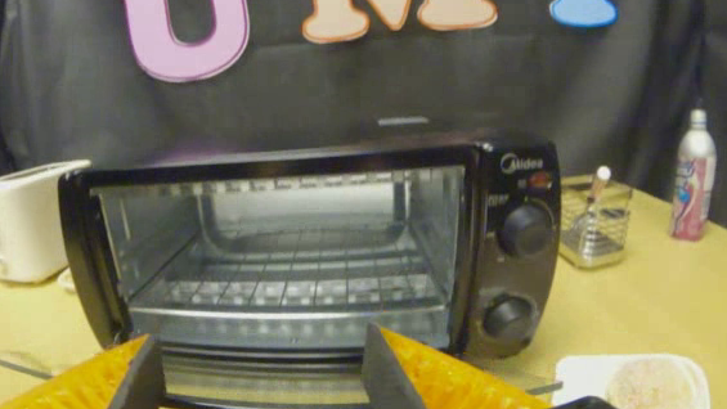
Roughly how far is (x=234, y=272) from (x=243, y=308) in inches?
3.11

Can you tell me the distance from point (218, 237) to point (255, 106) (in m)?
0.368

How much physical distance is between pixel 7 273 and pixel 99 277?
36.2 cm

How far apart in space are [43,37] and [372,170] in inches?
37.11

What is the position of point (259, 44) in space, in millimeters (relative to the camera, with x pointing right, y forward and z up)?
(-183, 713, 342)

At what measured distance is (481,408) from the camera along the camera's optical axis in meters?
0.097

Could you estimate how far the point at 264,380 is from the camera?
30.5 centimetres

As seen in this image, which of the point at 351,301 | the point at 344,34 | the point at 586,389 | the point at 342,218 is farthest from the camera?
the point at 344,34

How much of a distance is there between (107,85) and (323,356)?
0.784 meters

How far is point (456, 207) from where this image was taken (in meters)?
0.290

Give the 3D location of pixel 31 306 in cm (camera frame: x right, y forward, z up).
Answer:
(-40.8, 39.9, -16.4)

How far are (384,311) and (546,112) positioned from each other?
609 mm

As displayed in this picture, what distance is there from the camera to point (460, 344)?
30.5cm

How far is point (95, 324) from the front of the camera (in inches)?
10.61

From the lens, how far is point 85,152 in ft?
2.541

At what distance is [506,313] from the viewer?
0.287 m

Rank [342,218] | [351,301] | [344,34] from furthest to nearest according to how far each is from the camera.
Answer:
[344,34]
[342,218]
[351,301]

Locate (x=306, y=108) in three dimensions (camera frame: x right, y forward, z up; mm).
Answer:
(-100, 752, 202)

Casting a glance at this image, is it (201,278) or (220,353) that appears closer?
(220,353)

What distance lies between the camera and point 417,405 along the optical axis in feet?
0.325

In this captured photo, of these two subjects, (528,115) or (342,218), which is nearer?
(342,218)

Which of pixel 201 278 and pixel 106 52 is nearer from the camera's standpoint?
pixel 201 278

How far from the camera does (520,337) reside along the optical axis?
28.6 cm
